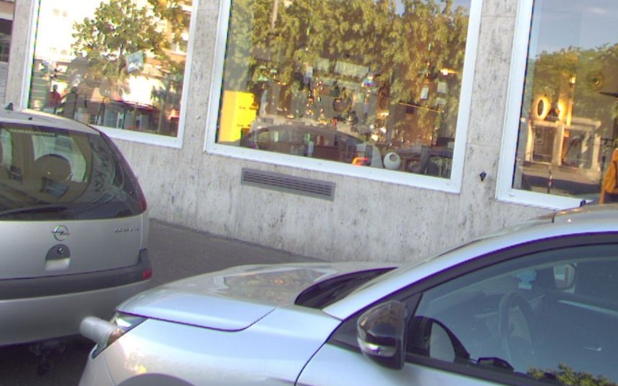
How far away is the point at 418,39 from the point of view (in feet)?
39.6

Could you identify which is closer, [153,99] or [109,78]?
[153,99]

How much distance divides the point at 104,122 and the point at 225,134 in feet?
6.29

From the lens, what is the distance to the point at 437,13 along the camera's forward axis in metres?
11.4

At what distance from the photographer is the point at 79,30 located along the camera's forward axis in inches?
435

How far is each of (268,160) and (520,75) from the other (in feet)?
9.74

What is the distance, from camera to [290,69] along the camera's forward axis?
1997 cm

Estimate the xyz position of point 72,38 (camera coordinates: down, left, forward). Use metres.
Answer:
(-2.27, 3.55, 10.95)

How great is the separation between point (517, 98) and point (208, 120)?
12.2 ft

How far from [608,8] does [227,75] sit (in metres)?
6.40

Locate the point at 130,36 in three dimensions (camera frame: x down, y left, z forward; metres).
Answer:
(-2.47, 2.90, 11.74)

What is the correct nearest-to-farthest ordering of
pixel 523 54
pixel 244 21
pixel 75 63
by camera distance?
1. pixel 523 54
2. pixel 244 21
3. pixel 75 63

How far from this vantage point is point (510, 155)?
627 cm

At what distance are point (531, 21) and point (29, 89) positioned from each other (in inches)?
289

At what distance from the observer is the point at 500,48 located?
20.4 ft

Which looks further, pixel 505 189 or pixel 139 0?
pixel 139 0

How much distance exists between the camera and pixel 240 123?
874 centimetres

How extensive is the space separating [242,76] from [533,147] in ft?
12.7

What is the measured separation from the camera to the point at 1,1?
1043 inches

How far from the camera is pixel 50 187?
4.16 meters

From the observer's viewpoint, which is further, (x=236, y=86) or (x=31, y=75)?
(x=31, y=75)

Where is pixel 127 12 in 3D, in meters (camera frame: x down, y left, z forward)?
(-2.85, 2.93, 11.67)

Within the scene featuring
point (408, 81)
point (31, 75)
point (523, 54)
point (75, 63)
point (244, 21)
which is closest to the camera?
point (523, 54)
